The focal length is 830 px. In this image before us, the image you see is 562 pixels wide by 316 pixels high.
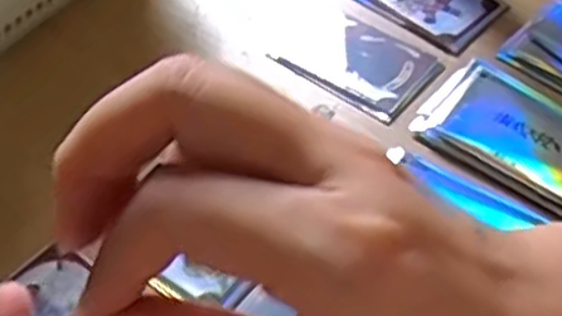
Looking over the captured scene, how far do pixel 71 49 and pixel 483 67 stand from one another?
0.254 meters

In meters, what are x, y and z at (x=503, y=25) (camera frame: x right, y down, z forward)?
(0.141, -0.084, 0.518)

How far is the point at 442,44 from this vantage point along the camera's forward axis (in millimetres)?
509

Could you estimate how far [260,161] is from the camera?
17.9 centimetres

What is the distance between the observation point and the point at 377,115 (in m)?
0.474

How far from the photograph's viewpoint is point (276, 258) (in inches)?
6.61

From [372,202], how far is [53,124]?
352mm

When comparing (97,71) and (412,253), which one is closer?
(412,253)

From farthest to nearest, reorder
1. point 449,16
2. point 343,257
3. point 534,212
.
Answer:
point 449,16, point 534,212, point 343,257

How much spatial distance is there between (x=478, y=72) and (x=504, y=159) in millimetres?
66

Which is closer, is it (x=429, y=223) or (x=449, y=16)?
(x=429, y=223)

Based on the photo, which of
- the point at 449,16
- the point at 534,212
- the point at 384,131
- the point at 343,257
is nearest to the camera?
the point at 343,257

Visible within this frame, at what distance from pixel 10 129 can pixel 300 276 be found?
362 millimetres

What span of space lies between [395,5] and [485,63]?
0.077m

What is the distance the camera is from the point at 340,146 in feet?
0.600

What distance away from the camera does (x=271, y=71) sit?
49.9 cm

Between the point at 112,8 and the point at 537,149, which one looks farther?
the point at 112,8

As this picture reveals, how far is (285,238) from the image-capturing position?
6.59 inches

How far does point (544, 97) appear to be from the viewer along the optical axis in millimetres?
475

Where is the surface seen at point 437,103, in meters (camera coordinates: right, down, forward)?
(0.090, -0.031, 0.471)

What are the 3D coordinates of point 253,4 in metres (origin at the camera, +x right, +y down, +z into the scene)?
(-0.017, -0.100, 0.546)

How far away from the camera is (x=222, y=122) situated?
0.581ft

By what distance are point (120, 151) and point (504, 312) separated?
0.095 meters
